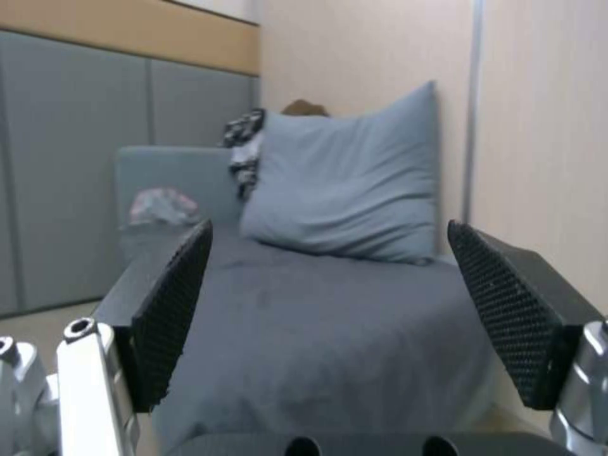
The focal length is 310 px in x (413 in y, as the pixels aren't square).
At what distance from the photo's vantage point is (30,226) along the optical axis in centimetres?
128.7

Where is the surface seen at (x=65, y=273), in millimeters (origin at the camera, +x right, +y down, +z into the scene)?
(-1074, 146, 1375)

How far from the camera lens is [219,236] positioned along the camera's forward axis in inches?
43.13

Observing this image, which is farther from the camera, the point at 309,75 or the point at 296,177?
the point at 309,75

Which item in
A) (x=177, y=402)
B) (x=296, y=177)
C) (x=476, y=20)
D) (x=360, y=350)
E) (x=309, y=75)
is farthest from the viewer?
(x=309, y=75)

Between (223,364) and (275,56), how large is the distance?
4.776 feet

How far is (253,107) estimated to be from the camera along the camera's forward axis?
179.3 centimetres

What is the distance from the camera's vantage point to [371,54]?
3.593 ft

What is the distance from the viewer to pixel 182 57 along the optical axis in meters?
1.53

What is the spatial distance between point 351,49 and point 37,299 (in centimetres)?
153.2

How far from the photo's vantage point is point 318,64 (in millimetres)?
1331

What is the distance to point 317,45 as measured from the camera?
1324mm

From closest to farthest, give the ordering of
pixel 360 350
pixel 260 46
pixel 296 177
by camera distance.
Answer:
pixel 360 350
pixel 296 177
pixel 260 46

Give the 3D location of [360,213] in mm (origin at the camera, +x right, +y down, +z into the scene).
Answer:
(153, -36, 862)

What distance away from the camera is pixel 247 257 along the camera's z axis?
84.8 cm

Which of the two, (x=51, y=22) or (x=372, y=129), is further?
(x=51, y=22)

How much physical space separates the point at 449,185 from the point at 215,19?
1.32 m

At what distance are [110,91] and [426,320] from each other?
1.49 m

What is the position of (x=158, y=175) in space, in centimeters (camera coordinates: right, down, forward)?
(-66.9, -18.6, 140.4)

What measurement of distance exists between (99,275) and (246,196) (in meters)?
0.74

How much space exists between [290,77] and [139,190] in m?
0.80

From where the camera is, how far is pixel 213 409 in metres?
0.34

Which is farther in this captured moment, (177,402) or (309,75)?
(309,75)
